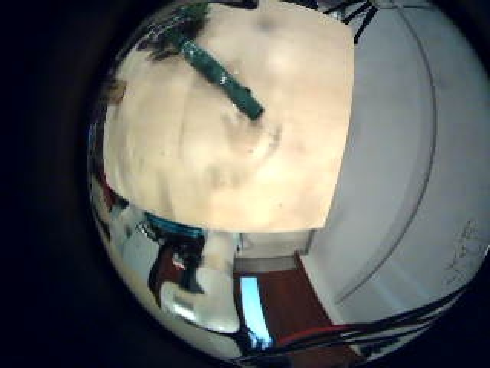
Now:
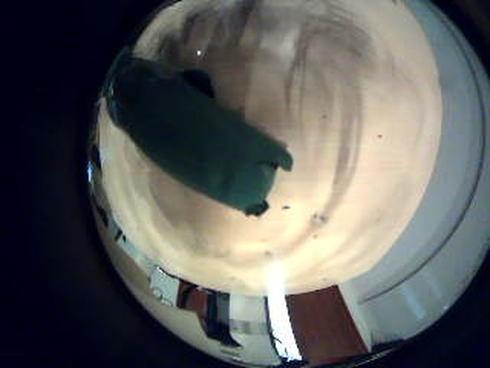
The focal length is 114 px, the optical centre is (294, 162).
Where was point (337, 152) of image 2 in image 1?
[275, 114]
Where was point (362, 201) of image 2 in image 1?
[286, 133]
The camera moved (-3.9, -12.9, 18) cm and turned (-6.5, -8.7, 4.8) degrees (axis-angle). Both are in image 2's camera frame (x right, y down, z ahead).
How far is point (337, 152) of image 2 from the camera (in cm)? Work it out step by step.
In image 1: (275, 114)
Lens distortion: small
Corrected for the turn = (275, 114) rotated by (6.5, 8.7, -4.8) degrees = (287, 100)
Parallax in y = 100 - 152 = -52 px
Pixels from centre = 100 - 162 = -62 px
Depth = (focal length * move down - pixels from centre * move ahead) / parallax = (114 * (-12.9) - (-62) * 18) / (-52) = (-1470.6 - (-1116)) / (-52) = -354.6 / (-52) = 6.8 cm
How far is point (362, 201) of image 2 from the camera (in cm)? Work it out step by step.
In image 1: (286, 133)
Lens distortion: too large to triangulate
Depth ≈ 7.9 cm
